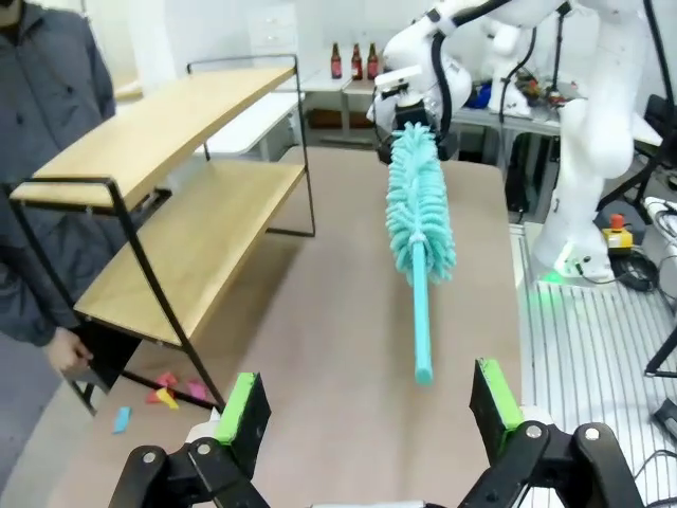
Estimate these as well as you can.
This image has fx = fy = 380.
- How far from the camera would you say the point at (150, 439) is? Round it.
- ~18 inches
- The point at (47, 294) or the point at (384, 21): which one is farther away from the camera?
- The point at (384, 21)
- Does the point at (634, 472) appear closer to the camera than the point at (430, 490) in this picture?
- No
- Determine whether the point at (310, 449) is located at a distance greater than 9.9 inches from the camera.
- Yes
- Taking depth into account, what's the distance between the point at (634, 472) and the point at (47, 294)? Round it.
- ~45 inches
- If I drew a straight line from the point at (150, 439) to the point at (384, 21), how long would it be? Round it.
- ~124 inches
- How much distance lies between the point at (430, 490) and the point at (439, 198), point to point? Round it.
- ~13 inches
